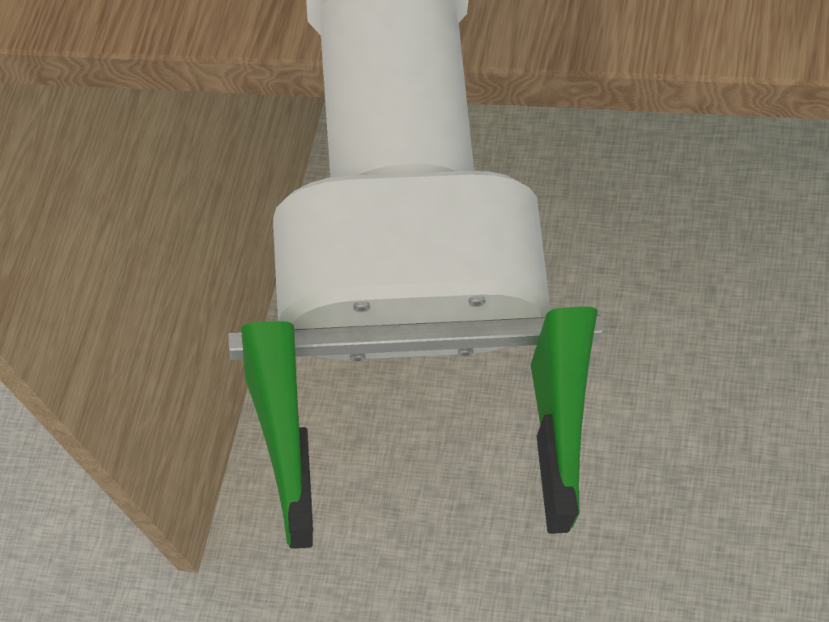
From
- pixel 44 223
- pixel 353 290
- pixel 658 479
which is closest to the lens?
pixel 353 290

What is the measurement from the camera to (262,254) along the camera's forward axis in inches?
65.31

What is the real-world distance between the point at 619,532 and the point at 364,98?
1013 mm

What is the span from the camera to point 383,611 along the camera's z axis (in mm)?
1511

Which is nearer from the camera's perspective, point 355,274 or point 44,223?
point 355,274

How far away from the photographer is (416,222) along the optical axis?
0.516 meters

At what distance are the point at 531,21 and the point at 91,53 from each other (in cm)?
21.9

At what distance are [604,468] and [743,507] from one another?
0.126 metres

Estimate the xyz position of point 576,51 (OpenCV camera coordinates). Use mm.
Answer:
(74, -118, 793)

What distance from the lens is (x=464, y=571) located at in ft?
4.963

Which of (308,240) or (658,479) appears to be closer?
(308,240)

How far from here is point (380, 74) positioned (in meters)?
0.540

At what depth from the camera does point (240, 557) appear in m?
1.564

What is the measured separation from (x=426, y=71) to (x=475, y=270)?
72 mm

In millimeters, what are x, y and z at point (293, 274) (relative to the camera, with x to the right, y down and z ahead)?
(-36, -11, 516)

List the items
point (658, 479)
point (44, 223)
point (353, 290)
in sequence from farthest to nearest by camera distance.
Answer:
point (658, 479), point (44, 223), point (353, 290)

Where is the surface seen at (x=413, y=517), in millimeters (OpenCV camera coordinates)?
(-1, 183, 1548)

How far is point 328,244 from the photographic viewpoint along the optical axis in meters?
0.512

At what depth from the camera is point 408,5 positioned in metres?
0.551

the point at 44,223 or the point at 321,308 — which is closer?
the point at 321,308

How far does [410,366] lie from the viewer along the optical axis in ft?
5.321

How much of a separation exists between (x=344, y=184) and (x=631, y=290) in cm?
111.4

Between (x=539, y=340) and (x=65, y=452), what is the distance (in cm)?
119.5
